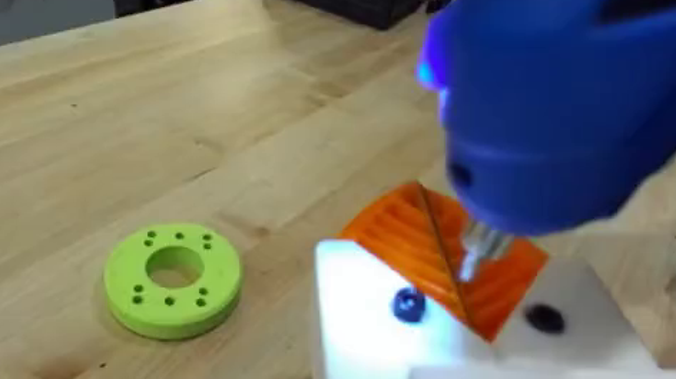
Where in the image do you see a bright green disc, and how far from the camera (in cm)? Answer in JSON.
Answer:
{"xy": [172, 281], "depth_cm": 34.6}

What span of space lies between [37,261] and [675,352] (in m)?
0.451

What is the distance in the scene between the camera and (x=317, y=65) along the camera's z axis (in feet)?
2.183

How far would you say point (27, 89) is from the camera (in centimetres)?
49.9

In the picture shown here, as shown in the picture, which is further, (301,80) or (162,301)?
(301,80)

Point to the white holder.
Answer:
[467, 349]

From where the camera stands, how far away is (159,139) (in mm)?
476

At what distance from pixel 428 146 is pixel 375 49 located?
24.2cm

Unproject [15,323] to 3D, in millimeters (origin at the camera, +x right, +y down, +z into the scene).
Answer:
(-195, 81, 300)

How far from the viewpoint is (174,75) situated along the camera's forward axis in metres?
0.578

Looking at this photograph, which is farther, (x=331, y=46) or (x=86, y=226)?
(x=331, y=46)

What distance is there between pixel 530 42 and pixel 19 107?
1.656ft

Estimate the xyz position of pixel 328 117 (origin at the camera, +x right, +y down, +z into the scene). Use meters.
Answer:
(-0.011, -0.078, 0.565)

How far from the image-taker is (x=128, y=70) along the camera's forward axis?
0.565 m

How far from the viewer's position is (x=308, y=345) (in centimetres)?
33.3

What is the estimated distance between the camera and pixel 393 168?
0.511 m

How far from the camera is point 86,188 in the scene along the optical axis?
15.93 inches

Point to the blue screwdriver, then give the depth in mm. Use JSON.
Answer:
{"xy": [583, 65], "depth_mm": 101}

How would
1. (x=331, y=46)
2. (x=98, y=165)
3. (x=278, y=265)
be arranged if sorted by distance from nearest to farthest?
1. (x=278, y=265)
2. (x=98, y=165)
3. (x=331, y=46)

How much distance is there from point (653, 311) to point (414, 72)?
41.7 cm
